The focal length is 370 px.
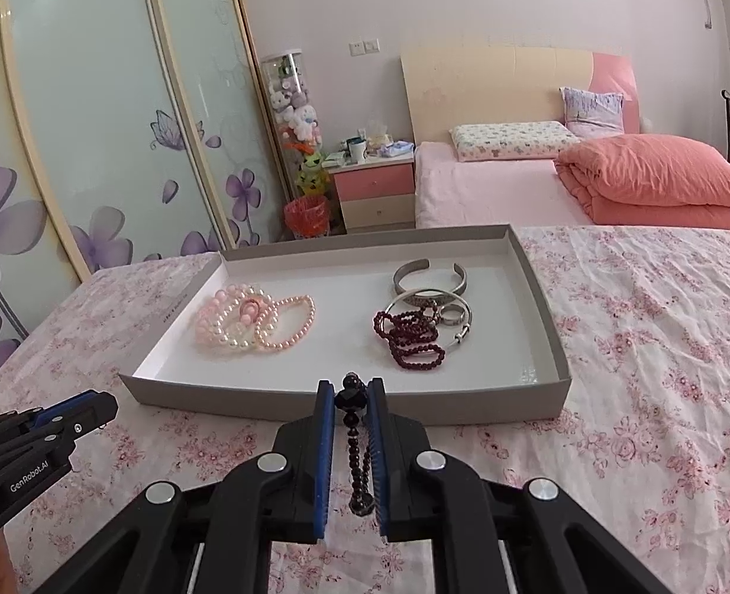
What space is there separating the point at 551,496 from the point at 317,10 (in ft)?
7.813

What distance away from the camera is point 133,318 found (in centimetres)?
38.3

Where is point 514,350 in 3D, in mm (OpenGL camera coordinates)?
(107, -38, -243)

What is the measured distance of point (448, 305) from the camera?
0.957 feet

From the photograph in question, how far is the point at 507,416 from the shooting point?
19.2cm

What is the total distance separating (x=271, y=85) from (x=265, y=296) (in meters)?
1.963

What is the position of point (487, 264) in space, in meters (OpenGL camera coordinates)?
(0.117, 0.031, -0.336)

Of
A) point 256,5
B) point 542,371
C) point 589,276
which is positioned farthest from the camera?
point 256,5

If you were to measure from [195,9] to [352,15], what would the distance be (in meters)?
0.897

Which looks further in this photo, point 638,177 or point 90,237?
point 90,237

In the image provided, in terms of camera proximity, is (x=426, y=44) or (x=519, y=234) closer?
(x=519, y=234)

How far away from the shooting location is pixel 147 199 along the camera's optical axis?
1.150 m

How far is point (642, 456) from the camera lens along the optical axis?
0.150 metres

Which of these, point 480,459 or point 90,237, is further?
point 90,237

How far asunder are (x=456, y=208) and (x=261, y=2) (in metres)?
1.829

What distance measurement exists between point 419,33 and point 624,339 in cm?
212.6

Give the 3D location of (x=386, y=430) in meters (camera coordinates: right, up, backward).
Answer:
(0.006, -0.035, -0.092)

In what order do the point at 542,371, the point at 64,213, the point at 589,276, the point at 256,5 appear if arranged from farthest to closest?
1. the point at 256,5
2. the point at 64,213
3. the point at 589,276
4. the point at 542,371

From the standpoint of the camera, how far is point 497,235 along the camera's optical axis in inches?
13.47

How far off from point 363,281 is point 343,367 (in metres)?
0.112

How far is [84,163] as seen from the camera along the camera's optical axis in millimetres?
840

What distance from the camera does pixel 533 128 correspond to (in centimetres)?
164.7

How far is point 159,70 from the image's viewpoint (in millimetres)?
1128
